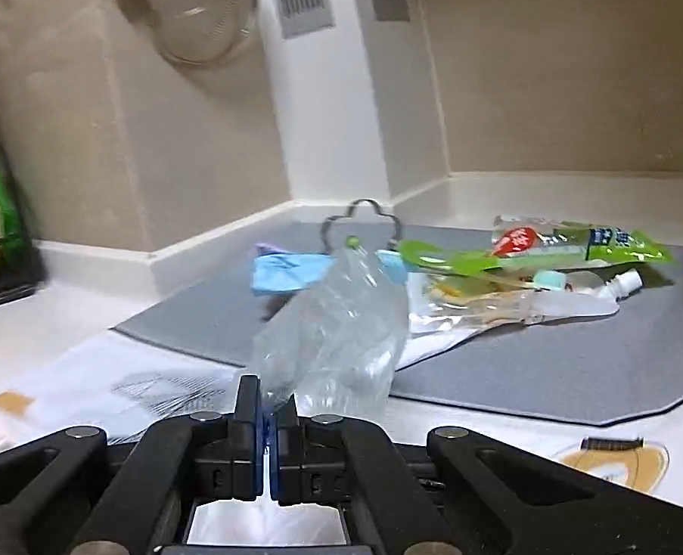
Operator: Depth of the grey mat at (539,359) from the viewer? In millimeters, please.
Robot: 357 millimetres
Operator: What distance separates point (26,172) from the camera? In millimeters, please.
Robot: 717 millimetres
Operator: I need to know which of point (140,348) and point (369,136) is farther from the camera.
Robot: point (369,136)
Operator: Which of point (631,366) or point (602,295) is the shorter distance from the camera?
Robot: point (631,366)
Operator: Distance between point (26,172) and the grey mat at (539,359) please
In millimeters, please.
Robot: 717 millimetres
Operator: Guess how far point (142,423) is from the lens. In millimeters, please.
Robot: 327 millimetres
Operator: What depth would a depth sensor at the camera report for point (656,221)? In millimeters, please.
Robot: 566 millimetres
